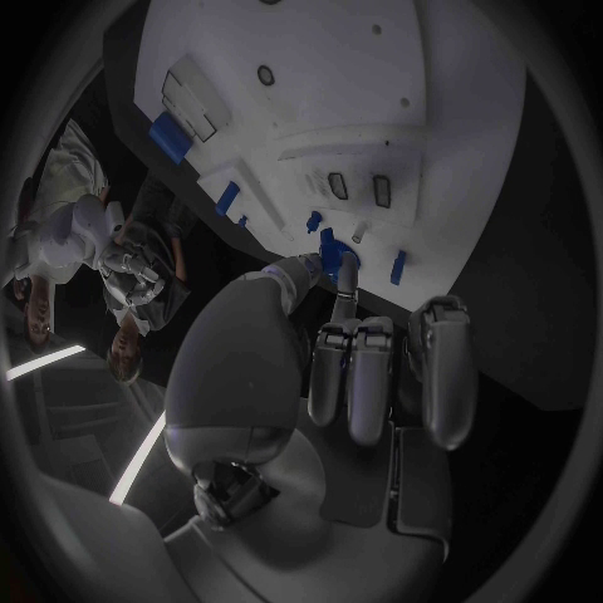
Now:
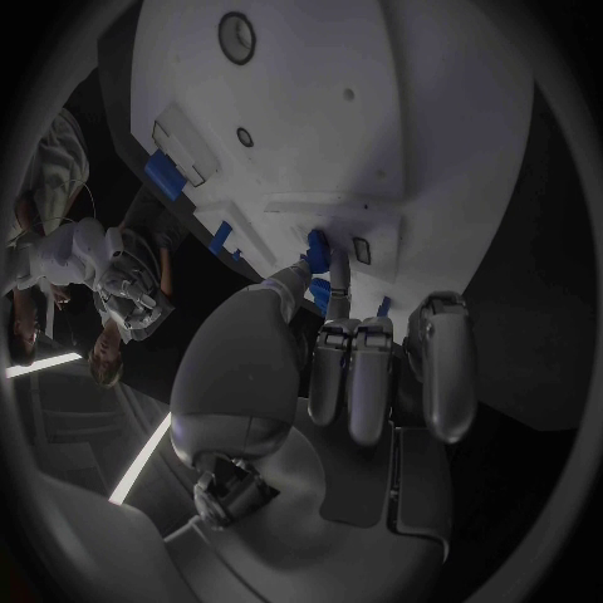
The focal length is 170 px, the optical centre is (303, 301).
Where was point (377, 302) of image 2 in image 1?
[392, 257]
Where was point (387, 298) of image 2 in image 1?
[402, 252]
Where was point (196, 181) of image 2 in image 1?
[205, 135]
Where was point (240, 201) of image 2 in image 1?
[250, 157]
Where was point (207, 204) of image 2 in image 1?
[213, 168]
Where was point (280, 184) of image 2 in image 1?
[300, 123]
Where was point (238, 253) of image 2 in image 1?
[243, 221]
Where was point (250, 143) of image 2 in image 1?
[271, 81]
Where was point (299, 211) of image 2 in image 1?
[317, 154]
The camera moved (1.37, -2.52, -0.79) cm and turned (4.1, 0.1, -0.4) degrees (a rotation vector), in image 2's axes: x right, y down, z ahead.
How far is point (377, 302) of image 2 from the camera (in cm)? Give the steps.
In image 1: (392, 257)
Lens distortion: too large to triangulate
Depth ≈ 18.2 cm
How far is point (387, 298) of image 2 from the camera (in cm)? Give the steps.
In image 1: (402, 252)
Lens distortion: too large to triangulate
Depth ≈ 16.0 cm
